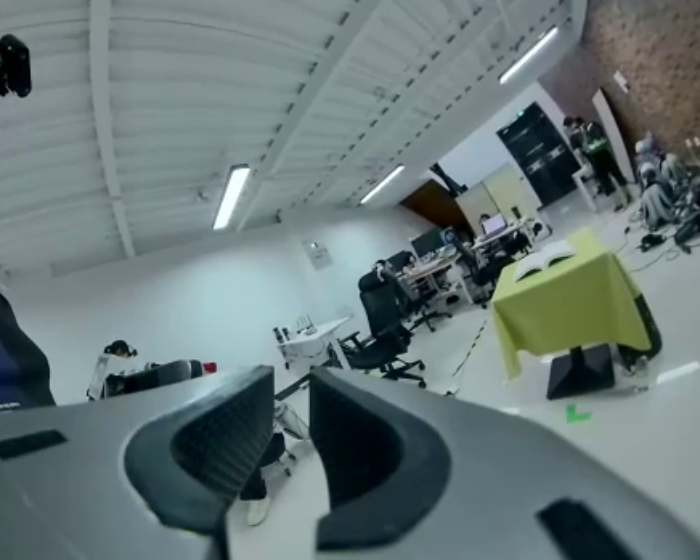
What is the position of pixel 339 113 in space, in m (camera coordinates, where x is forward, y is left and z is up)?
(2.595, 0.041, 2.015)

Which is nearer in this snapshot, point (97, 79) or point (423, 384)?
point (97, 79)

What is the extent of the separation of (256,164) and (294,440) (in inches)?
124.32

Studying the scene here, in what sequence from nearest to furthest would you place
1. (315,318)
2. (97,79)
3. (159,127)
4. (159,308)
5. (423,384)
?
1. (97,79)
2. (159,127)
3. (423,384)
4. (159,308)
5. (315,318)

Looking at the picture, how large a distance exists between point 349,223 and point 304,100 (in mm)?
3521

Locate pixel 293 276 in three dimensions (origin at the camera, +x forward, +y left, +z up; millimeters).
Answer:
(4138, 974, 48)

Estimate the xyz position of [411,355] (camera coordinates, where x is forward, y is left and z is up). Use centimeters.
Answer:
(317.6, -80.8, -96.4)

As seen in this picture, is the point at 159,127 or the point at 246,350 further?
the point at 246,350

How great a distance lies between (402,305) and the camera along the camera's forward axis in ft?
12.473

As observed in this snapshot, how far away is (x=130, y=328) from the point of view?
7.773ft

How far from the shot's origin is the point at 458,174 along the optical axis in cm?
814.0

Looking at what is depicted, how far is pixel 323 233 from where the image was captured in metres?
4.887

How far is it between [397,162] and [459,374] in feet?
14.480

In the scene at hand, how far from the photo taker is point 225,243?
3.581 meters

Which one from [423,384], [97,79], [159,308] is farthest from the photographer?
[159,308]

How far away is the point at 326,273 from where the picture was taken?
4590 mm

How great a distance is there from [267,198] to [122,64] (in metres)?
2.951

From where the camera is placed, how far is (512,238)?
148.00 inches

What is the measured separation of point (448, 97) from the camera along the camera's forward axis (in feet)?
11.441

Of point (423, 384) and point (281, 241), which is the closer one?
point (423, 384)

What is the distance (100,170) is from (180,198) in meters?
1.100

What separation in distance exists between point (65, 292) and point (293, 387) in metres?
3.600

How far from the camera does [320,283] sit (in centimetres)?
443.0
